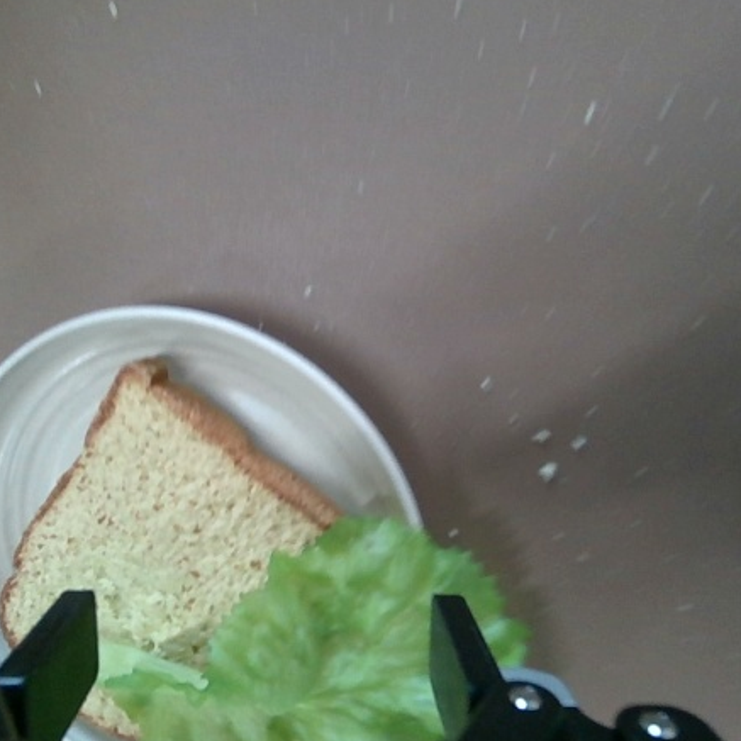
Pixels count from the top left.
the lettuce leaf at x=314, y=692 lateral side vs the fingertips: right
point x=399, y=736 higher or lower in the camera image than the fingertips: lower
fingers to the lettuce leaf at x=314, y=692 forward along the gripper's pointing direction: 9 millimeters
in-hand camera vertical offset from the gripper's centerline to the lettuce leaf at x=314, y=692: 27 millimeters down
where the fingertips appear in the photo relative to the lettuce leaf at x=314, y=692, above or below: above
